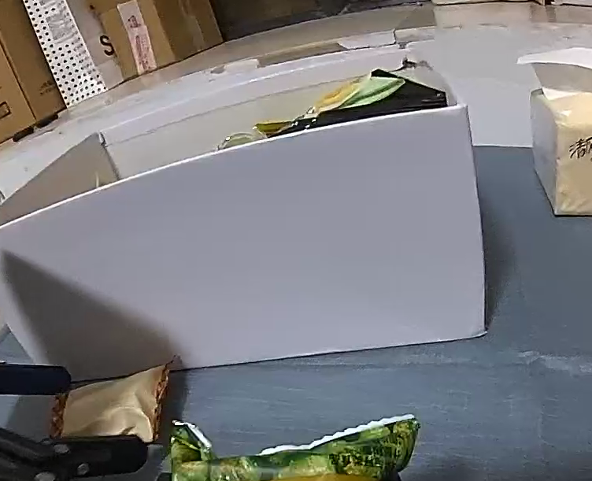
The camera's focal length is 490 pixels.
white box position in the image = [235, 257]
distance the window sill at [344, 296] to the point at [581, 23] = no window sill in this image
